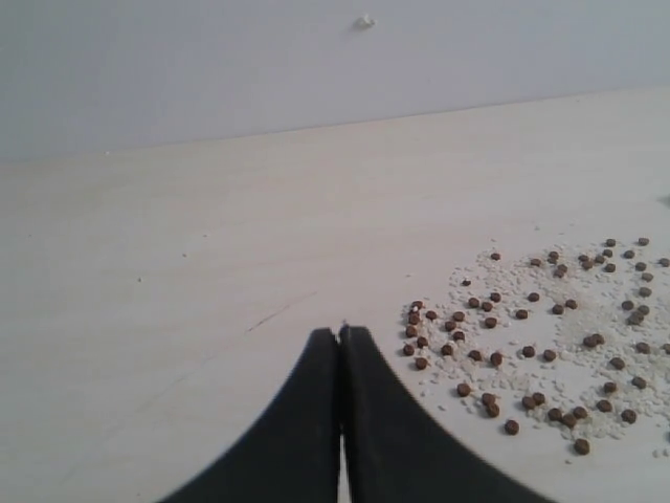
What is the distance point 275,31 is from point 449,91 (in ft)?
0.784

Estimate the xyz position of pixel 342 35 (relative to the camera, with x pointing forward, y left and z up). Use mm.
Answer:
(626, -12, 233)

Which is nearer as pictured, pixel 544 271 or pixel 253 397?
pixel 253 397

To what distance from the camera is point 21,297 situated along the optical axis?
43.7 centimetres

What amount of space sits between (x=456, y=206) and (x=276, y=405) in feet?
1.427

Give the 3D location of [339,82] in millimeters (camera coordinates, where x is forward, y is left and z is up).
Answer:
(660, -8, 186)

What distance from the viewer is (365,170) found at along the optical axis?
57.5 cm

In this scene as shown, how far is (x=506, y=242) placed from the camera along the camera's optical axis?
44.3 centimetres

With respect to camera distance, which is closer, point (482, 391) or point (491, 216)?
point (482, 391)

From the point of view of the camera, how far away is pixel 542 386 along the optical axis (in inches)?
12.58

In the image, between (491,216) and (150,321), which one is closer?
(150,321)

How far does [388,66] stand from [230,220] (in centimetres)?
29.9

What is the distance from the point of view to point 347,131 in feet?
2.201

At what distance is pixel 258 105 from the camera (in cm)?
66.5

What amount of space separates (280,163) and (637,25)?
0.487m

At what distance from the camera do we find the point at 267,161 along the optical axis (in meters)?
0.614

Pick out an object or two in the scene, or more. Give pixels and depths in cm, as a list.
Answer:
- pale wooden bench [158, 314]: 40.3 cm

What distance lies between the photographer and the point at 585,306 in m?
0.373
